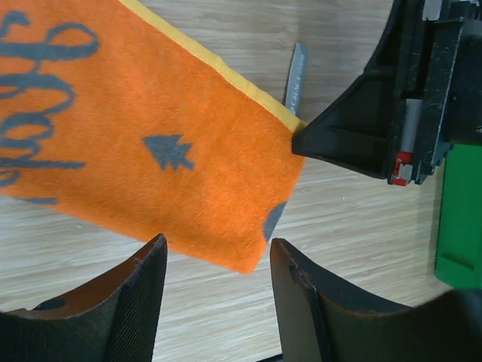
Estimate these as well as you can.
**Horizontally speaking, is the orange towel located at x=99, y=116 right of the tool tip? Write 1 for yes and 0 for no.**
0

**Still short of the orange towel after the jaws advance 4.4 cm straight ahead? Write 1 for yes and 0 for no.**
1

